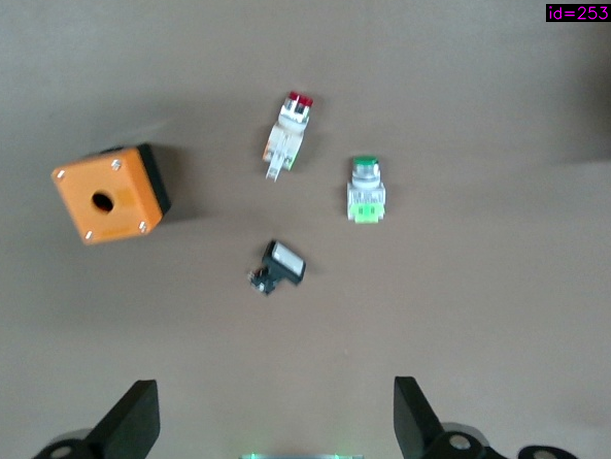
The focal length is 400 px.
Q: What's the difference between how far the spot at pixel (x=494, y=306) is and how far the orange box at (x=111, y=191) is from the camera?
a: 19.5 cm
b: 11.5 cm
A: b
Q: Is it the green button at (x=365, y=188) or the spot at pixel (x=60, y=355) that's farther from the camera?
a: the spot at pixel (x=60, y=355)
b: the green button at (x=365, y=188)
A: a
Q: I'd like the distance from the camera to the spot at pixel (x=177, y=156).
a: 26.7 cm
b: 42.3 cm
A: b
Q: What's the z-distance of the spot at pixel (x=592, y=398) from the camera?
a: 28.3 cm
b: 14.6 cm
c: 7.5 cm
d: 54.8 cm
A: d
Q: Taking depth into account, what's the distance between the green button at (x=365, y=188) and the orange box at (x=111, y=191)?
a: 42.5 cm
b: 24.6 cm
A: b
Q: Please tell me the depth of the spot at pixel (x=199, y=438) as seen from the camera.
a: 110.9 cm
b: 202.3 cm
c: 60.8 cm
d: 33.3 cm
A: c
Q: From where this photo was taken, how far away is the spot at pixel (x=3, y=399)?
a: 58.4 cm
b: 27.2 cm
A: a
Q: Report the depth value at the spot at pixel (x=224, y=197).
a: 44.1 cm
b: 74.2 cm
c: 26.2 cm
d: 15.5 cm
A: a
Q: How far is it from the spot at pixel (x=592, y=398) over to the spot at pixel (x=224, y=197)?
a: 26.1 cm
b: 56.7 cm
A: b
